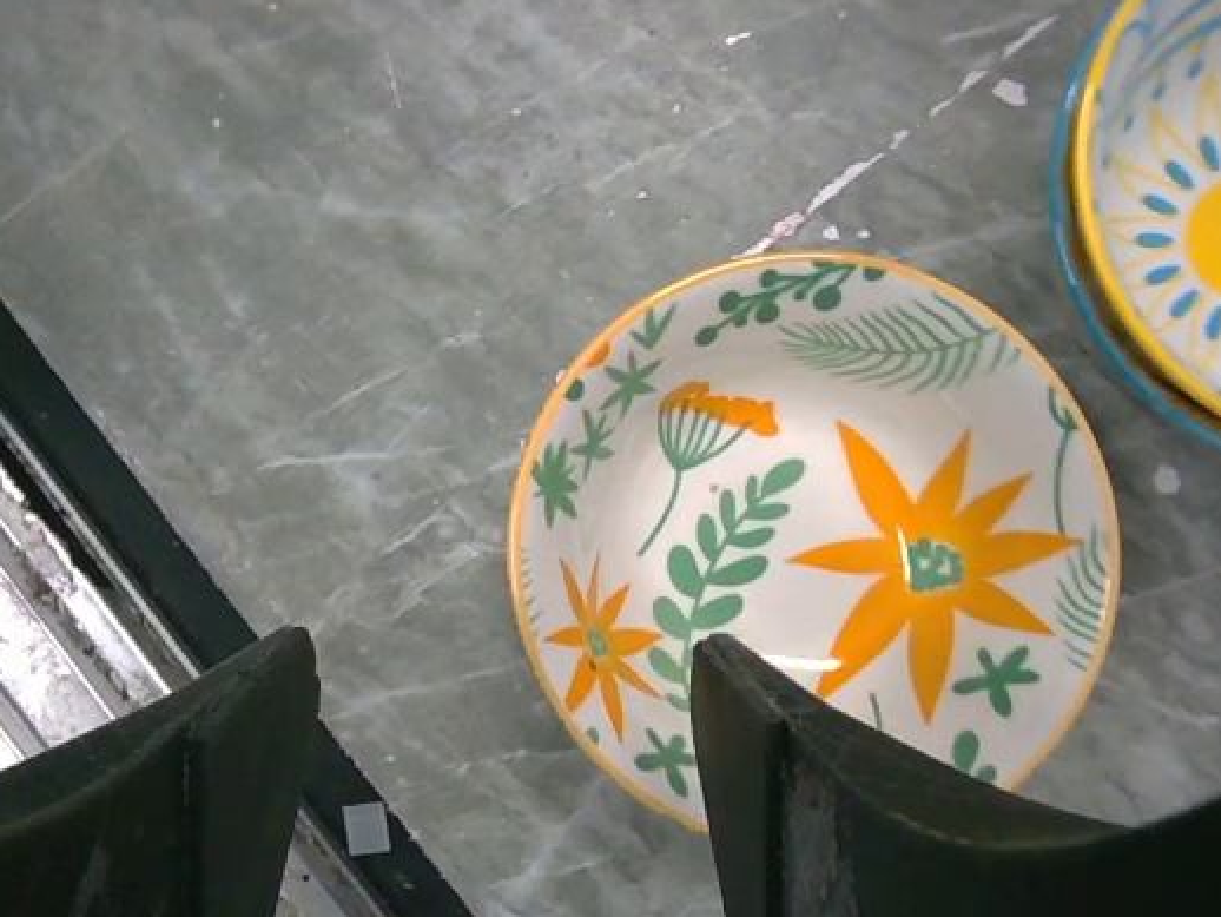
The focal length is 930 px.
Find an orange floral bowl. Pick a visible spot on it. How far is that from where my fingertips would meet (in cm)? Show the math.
Where the fingertips would meet: pixel (519, 640), depth ≈ 14.9 cm
Orange floral bowl: pixel (812, 458), depth ≈ 23.1 cm
Ahead = object depth - fingertip depth = 23.1 - 14.9 = 8.2 cm
Right of the fingertips ≈ 7.1 cm
Down from the fingertips ≈ -3.6 cm
Distance = √(ahead² + right² + down²) = √(8.2² + 7.1² + (-3.6)²) = 11.4 cm
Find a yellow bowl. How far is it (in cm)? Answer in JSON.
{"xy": [1172, 147], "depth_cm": 22.1}
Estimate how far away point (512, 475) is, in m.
0.26
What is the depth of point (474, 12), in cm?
25.5
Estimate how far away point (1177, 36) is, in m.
0.20
